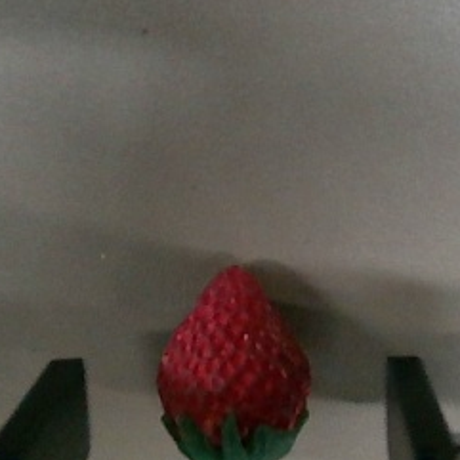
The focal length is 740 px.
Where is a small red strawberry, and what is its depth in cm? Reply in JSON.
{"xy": [235, 369], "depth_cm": 14.0}
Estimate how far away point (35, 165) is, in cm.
15.6
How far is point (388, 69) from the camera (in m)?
0.146
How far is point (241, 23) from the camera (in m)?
0.145
